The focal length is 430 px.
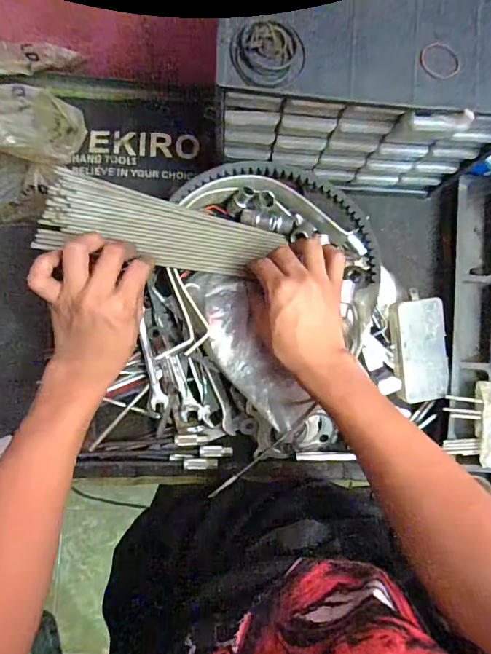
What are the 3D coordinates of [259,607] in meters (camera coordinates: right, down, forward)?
(0.010, 0.197, 0.301)

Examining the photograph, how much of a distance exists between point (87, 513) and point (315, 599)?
113.6cm

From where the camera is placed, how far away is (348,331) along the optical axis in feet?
1.646

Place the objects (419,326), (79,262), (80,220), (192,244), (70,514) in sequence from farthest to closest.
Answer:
(70,514), (419,326), (192,244), (80,220), (79,262)

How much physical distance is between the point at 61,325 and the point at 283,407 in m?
0.239

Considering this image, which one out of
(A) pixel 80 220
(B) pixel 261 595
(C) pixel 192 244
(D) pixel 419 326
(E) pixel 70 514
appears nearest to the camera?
(B) pixel 261 595

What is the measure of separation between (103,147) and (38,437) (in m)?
0.378

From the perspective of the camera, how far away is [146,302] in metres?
0.482

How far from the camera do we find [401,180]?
541mm

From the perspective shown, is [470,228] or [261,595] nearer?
[261,595]

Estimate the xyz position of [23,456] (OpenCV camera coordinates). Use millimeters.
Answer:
(-181, 106, 350)

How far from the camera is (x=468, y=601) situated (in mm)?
287

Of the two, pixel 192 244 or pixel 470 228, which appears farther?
pixel 470 228

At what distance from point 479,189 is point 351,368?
0.351 meters

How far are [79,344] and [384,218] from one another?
16.44 inches

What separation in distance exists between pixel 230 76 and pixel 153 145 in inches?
8.83

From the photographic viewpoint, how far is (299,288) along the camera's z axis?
0.405m

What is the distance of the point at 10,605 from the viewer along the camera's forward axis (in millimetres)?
296

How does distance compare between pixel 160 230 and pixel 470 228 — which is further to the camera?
pixel 470 228

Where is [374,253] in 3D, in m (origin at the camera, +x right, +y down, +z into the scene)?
(0.151, -0.086, 0.500)

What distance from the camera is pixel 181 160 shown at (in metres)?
0.562

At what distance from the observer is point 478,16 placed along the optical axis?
0.385 m

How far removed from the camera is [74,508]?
1234mm
